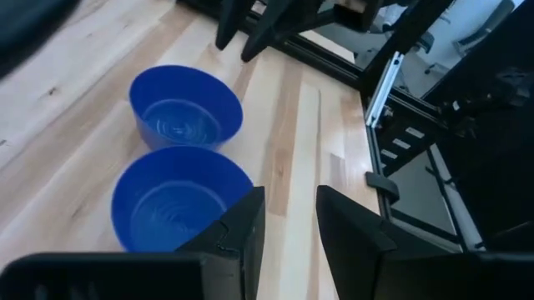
Operator: Relative to the gripper, how far over to the left or right is the blue bowl at pixel (178, 187)?
a. right by 10 cm b. left by 10 cm
Robot: b.
Operator: With 7 cm more along my pointing direction, would I still be short of the blue bowl at pixel (178, 187)?
a. Yes b. No
Robot: a.
